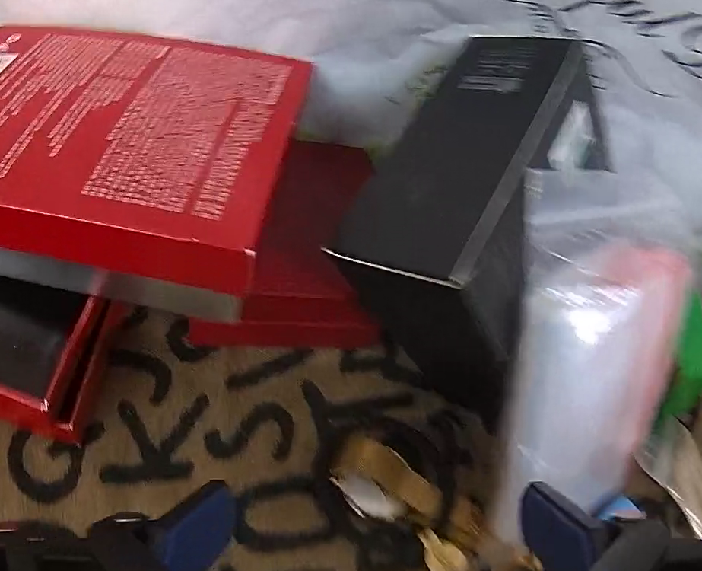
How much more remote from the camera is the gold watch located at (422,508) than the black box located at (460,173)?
Around 3.4 centimeters
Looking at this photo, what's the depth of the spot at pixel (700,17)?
Around 15.0 centimeters
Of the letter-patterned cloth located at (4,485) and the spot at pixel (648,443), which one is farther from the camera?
The spot at pixel (648,443)
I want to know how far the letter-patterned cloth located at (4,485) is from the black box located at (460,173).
Around 16.8 centimeters
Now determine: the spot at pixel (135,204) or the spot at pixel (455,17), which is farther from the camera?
The spot at pixel (455,17)
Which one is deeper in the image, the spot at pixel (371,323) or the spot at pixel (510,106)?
The spot at pixel (371,323)
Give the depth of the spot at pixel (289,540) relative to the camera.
Around 16.8 centimeters
